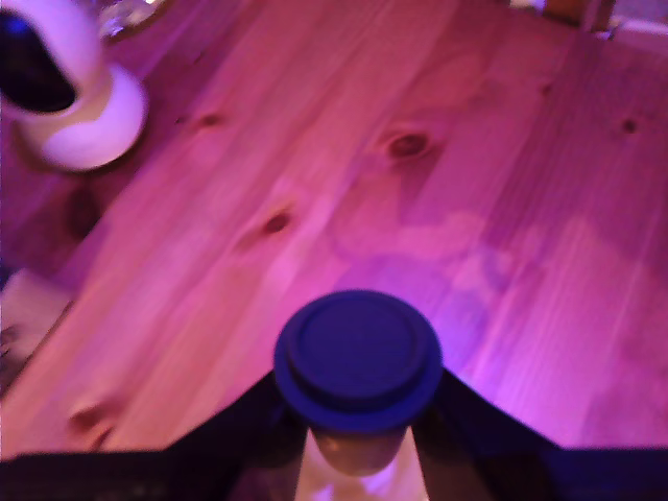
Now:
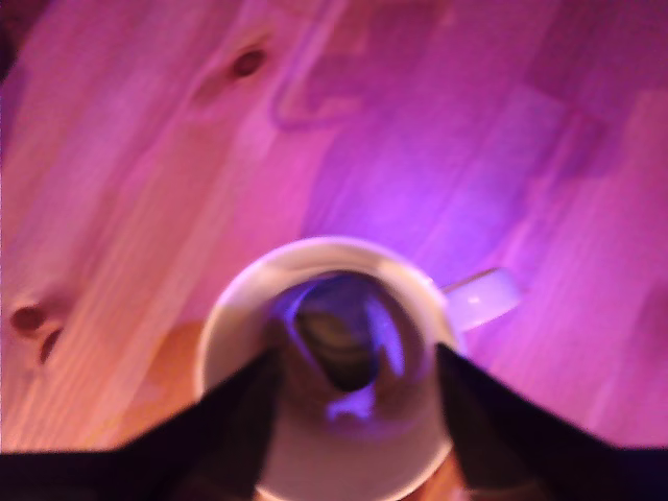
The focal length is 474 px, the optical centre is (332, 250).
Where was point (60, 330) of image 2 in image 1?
[112, 427]
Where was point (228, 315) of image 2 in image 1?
hidden
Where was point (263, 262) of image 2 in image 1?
moved
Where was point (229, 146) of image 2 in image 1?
[259, 282]
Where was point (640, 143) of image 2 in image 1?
[571, 284]
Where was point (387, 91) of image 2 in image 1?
[380, 244]
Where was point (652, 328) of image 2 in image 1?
[599, 432]
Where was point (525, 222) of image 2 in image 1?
[489, 344]
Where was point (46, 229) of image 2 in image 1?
[109, 346]
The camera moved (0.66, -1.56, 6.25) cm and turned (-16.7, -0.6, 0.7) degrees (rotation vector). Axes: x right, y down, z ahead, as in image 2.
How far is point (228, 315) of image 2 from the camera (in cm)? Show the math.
Same point in image 1: hidden, so can't triangulate
Depth ≈ 14.6 cm
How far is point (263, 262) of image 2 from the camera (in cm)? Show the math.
Same point in image 1: it moved, so can't triangulate
Depth ≈ 14.2 cm
